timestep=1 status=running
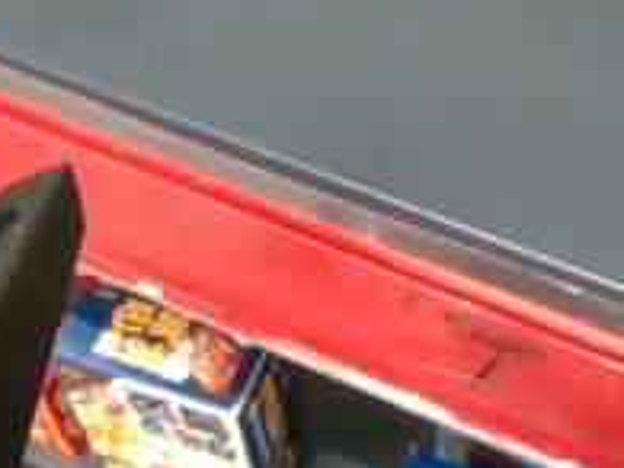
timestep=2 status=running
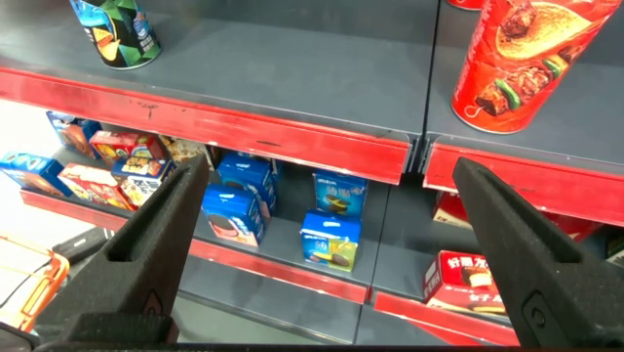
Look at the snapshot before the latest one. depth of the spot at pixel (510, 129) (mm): 262
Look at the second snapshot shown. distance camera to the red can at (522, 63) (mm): 223
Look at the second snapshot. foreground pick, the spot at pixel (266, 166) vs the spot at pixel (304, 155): spot at pixel (304, 155)
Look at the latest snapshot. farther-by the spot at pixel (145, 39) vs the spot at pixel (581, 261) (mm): 261
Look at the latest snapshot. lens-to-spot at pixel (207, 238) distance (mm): 659
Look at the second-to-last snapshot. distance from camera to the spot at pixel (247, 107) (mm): 271
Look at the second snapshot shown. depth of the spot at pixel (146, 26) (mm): 337
